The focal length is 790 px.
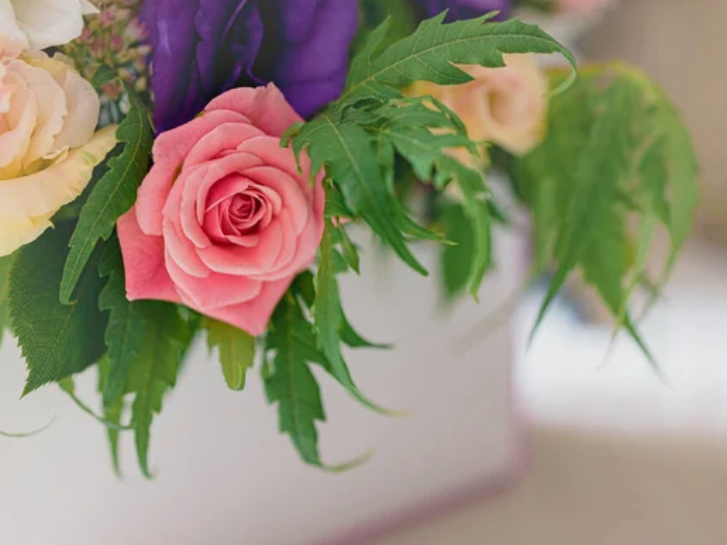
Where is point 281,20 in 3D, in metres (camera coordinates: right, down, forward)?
(-0.03, -0.08, 0.25)

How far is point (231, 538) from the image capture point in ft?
1.13

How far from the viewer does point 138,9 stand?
0.24 metres

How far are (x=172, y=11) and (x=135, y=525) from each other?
201 millimetres

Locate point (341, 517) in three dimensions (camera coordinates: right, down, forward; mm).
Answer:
(-11, 121, 387)

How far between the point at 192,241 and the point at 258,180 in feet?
0.09

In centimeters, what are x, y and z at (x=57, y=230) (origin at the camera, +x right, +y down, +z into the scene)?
(-9, -1, 24)

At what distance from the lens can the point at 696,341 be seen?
716 mm

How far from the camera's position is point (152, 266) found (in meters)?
0.22

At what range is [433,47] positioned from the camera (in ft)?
0.74

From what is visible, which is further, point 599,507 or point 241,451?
point 599,507

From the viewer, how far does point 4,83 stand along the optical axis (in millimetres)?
203

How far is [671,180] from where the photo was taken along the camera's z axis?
0.33 meters

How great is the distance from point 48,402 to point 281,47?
15 centimetres

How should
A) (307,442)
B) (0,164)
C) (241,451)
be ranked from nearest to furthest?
(0,164)
(307,442)
(241,451)

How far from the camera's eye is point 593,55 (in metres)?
1.43

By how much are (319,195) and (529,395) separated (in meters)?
0.37

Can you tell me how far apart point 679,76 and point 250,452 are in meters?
1.25

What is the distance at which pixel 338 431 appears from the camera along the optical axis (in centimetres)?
38

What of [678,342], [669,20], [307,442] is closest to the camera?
[307,442]

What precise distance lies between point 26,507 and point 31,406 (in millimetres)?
39

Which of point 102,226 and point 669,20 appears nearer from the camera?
point 102,226

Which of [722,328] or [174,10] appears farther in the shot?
[722,328]
